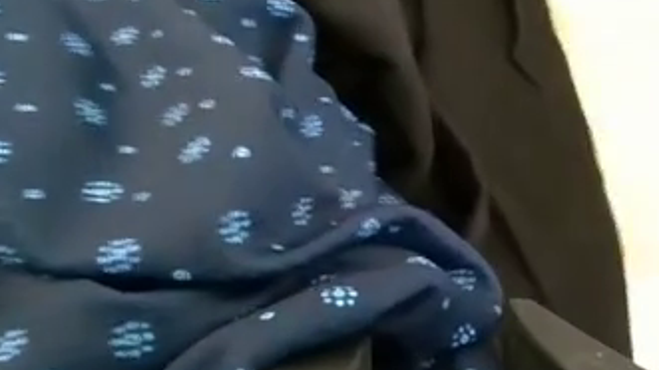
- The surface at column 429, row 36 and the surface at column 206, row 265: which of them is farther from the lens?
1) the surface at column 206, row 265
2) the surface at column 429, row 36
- 2
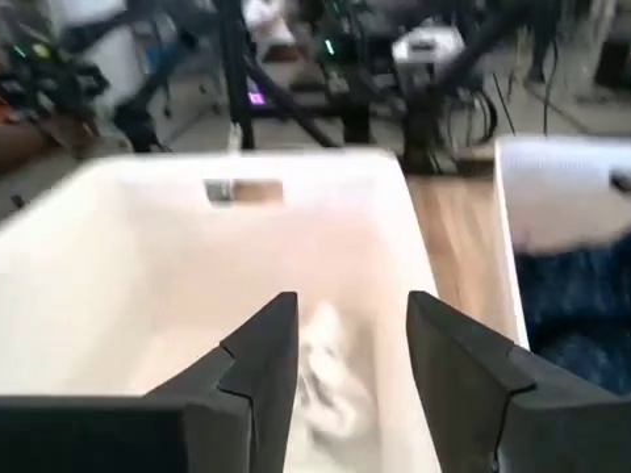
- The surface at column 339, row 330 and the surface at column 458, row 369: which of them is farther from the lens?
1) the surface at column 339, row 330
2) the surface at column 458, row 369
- 1
